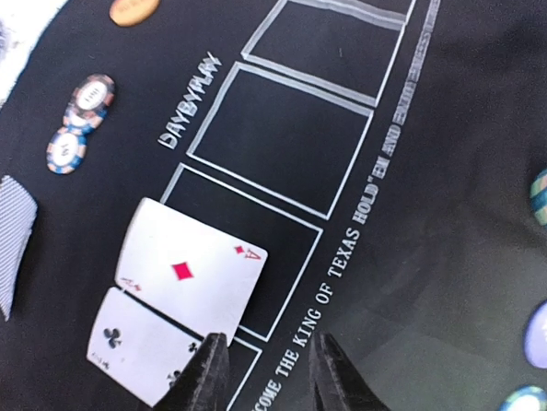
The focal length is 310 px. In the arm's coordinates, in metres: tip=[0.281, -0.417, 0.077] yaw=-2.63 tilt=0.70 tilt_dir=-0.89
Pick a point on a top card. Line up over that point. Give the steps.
Top card: pixel (195, 273)
Where the gripper would land: (288, 312)
Offset right in the image ≈ -0.053 m
Offset up in the image ≈ 0.020 m
Image right, in the arm's axes = (cos(yaw), sin(yaw)) = (cos(-2.63), sin(-2.63)) = (-0.872, -0.490)
Image up, in the arm's axes = (-sin(yaw), cos(yaw)) = (0.490, -0.872)
Move = offset right · image right + offset up · image up = -0.053 · (-0.872, -0.490) + 0.020 · (0.490, -0.872) = (0.056, 0.009) m
Goal = tip + move = (0.281, -0.417) + (0.056, 0.009) = (0.337, -0.408) m
Distance to move = √(0.056² + 0.009²) = 0.057 m
Lined up already (within 0.02 m)? 0.057 ≥ 0.02, so no
